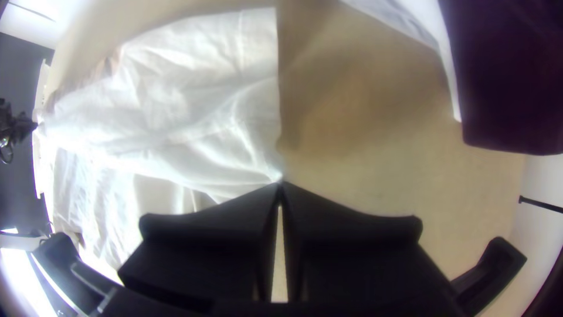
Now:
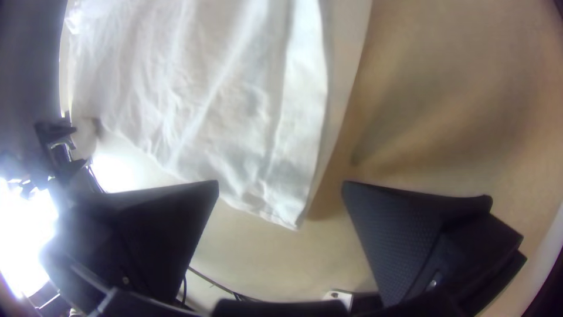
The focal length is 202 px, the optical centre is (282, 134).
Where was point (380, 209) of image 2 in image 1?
on the gripper
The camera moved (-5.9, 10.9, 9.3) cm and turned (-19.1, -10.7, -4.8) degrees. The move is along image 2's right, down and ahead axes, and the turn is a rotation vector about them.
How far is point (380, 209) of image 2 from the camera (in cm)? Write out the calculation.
Same point in image 1: it moves with the camera, so can't triangulate
Depth by eye ≈ 6.9 cm
